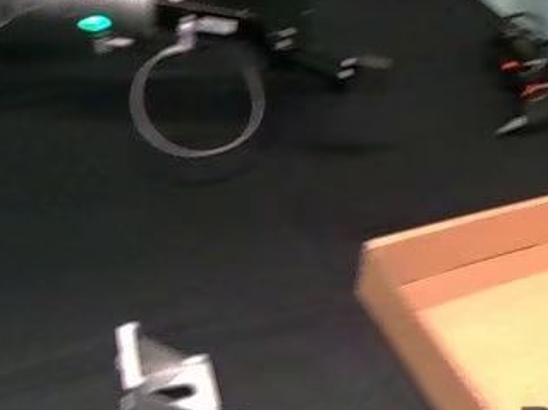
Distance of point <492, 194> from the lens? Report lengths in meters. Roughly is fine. 0.49 m
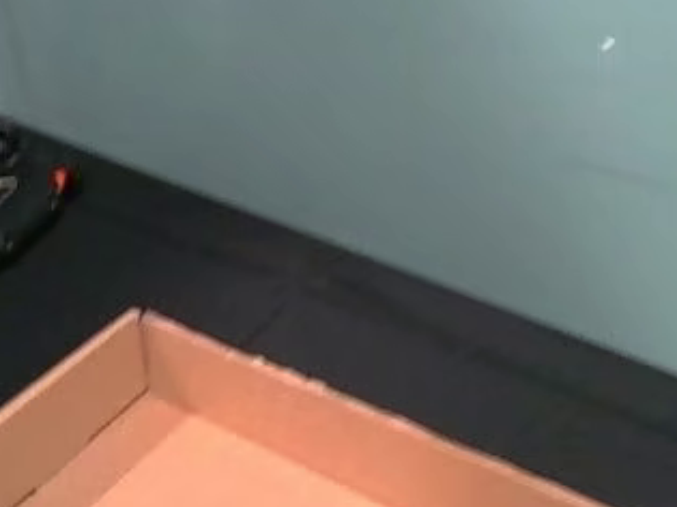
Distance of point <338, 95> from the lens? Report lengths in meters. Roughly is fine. 0.75 m
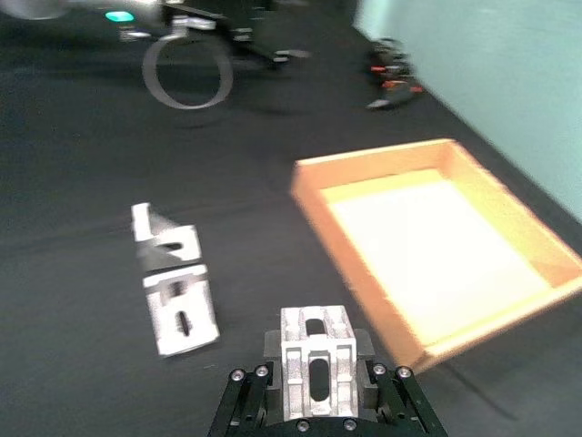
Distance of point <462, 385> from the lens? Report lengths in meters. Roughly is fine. 0.26 m
